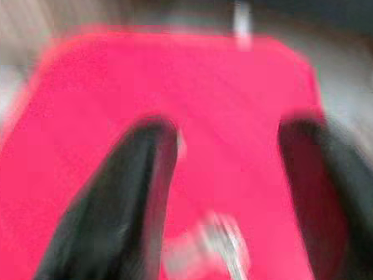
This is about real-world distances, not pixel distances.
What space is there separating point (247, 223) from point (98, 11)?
0.805 m

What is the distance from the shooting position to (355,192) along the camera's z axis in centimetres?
6.0

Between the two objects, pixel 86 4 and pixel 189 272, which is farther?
pixel 86 4

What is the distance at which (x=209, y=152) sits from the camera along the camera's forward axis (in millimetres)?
248

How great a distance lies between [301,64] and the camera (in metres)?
0.309

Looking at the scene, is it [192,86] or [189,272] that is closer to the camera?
[189,272]

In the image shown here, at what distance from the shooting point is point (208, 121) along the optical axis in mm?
268

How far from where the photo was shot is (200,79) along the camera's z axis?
0.977ft

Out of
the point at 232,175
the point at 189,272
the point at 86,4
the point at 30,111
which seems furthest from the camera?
the point at 86,4

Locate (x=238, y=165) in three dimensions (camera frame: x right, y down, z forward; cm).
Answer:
(3.8, 1.8, 23.8)

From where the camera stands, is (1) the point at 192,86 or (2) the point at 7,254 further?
(1) the point at 192,86

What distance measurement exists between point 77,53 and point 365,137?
0.748 m

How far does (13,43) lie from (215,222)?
2.681 feet

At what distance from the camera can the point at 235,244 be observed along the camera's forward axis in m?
0.204

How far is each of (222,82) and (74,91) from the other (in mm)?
126

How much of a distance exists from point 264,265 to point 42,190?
0.497 ft

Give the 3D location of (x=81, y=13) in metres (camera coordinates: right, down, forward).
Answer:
(-0.249, -0.300, 0.806)

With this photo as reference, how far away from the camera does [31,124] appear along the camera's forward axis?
0.867 ft

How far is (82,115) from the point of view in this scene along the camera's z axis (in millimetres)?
272

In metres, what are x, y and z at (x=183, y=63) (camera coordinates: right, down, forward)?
(-0.003, -0.070, 0.310)

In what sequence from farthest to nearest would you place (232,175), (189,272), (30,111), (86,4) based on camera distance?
(86,4)
(30,111)
(232,175)
(189,272)

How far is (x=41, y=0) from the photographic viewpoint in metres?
0.692
